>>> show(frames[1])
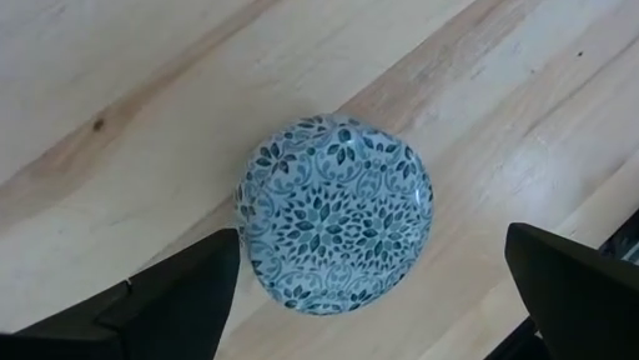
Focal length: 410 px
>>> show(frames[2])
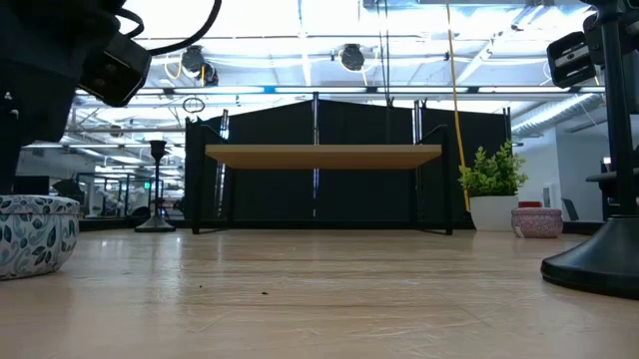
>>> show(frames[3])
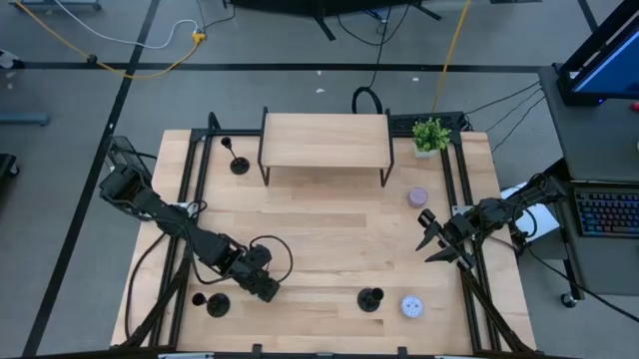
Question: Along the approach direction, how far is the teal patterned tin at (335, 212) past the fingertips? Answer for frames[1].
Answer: 1 cm

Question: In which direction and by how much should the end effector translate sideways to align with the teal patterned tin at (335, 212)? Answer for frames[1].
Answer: left by 1 cm

